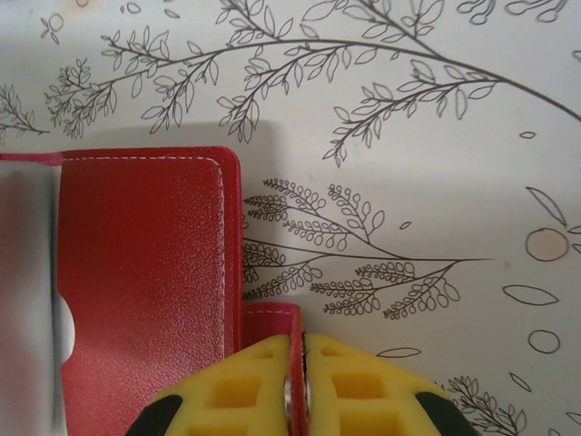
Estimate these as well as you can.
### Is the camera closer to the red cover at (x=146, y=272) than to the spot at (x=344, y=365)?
No.

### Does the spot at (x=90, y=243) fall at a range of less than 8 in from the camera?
Yes.

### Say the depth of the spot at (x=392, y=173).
About 3.5 in.

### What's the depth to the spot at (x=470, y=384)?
The camera is 3.4 in from the spot at (x=470, y=384).

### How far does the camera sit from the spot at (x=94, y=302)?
Approximately 3.9 in.

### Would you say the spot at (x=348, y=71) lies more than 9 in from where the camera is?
No.

